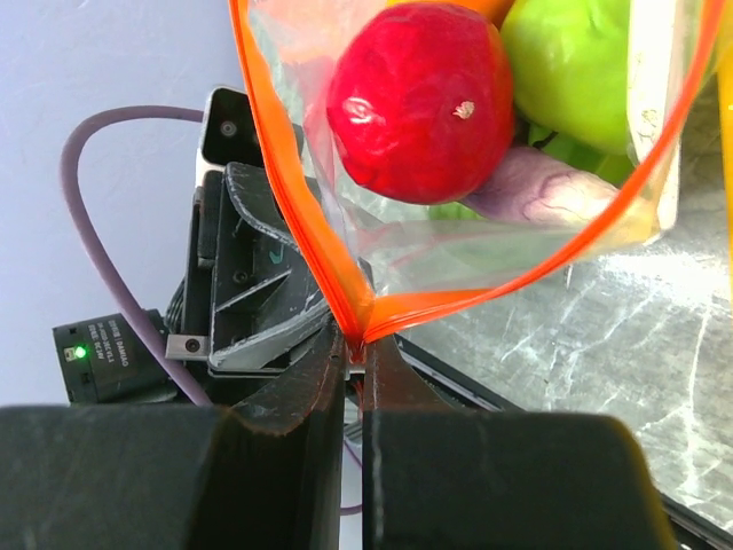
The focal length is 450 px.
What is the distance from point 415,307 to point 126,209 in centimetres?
58.3

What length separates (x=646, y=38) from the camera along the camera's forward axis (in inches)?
5.73

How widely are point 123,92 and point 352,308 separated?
57.7 centimetres

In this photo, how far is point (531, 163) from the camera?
18.6 centimetres

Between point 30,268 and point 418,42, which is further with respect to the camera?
point 30,268

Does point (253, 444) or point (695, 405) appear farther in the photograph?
point (695, 405)

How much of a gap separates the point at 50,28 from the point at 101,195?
19.1 centimetres

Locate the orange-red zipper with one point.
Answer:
(292, 195)

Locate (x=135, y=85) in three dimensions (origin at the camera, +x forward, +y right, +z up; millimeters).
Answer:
(566, -305, 238)

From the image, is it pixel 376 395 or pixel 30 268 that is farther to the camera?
pixel 30 268

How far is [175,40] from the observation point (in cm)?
57.9

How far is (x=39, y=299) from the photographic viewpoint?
1.864 feet

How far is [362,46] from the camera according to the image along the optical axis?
0.154 meters

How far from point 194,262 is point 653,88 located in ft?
0.640

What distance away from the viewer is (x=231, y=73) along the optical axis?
0.633m

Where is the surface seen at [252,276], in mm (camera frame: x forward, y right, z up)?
(202, -55, -2)

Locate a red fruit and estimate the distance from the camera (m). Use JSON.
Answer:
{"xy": [419, 97], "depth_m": 0.146}

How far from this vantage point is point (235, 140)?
0.246 m

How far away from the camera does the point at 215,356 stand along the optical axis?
0.585 feet
